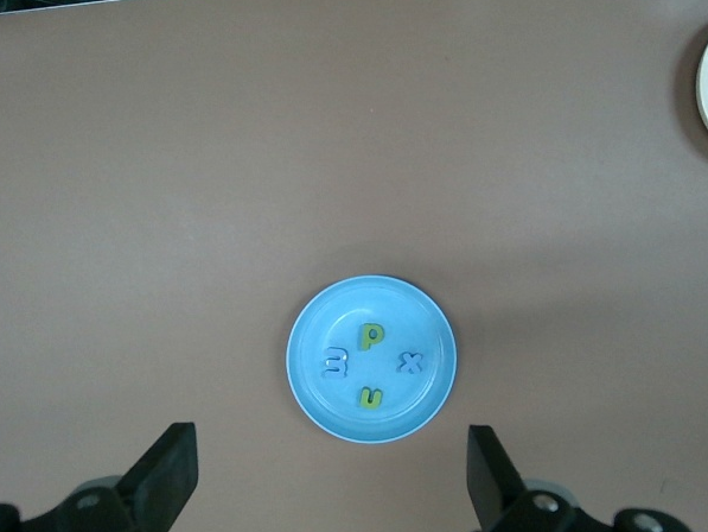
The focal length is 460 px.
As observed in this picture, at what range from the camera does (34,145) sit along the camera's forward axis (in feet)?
1.811

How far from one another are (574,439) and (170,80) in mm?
668

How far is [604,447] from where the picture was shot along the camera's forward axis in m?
0.572

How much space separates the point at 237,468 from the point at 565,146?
0.568 meters

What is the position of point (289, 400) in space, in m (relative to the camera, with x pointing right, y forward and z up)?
(-0.079, 0.564, -0.166)

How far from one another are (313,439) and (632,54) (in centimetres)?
61.8

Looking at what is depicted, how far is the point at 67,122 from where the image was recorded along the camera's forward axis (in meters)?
0.552

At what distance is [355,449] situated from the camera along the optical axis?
1.858 ft

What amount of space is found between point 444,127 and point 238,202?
265mm

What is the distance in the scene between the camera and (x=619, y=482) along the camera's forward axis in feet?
1.883

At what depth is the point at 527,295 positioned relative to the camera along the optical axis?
0.567 metres

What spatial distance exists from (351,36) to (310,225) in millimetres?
232

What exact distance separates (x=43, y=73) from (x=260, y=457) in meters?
0.530

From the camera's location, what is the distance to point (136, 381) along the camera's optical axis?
561 mm

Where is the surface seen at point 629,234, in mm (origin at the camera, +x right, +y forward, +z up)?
(345, 568, 39)

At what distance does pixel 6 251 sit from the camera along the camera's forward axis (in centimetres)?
55.4

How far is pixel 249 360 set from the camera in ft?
1.845

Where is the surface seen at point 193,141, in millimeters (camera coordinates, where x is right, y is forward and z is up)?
(-192, 556, 148)
